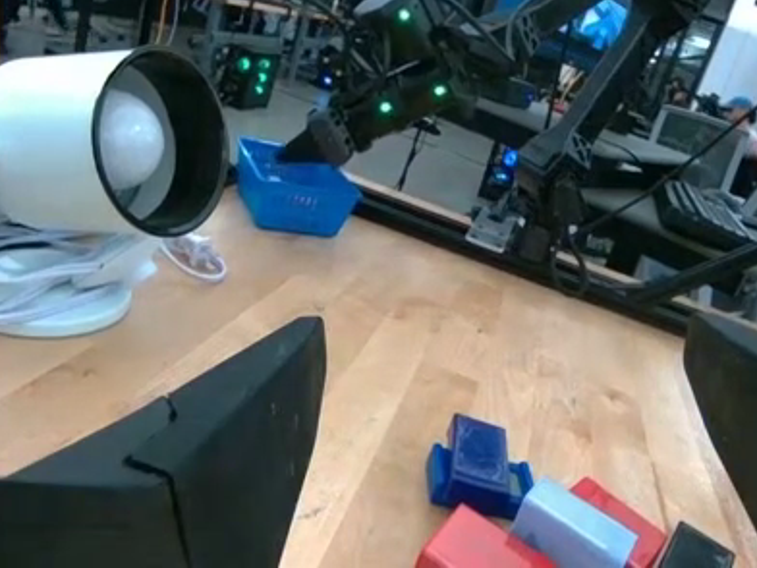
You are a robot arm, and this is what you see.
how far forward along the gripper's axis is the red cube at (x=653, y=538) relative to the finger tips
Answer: ~16.3 centimetres
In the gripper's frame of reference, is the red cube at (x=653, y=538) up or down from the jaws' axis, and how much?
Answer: 21.8 centimetres down
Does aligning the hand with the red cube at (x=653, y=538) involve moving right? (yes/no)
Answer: yes
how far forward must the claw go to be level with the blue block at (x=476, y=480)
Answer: ~17.3 centimetres
